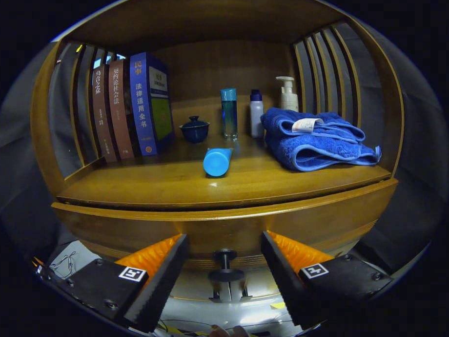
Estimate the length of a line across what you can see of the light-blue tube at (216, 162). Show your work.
Actual size ≈ 3.1 cm
Edge pixels: (203, 162), (229, 163)
Apparent size = √((229 − 203)² + (163 − 162)²) = 26 px
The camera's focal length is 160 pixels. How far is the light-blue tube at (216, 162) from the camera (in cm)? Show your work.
Distance from the camera = focal length × actual size ÷ apparent size = 160 × 3.1 ÷ 26 = 19.1 cm
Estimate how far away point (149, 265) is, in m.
0.080
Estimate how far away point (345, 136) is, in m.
0.179
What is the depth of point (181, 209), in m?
0.139
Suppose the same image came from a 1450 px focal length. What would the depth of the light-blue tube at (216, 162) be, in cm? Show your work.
Distance from the camera = focal length × actual size ÷ apparent size = 1450 × 3.1 ÷ 26 = 172.9 cm
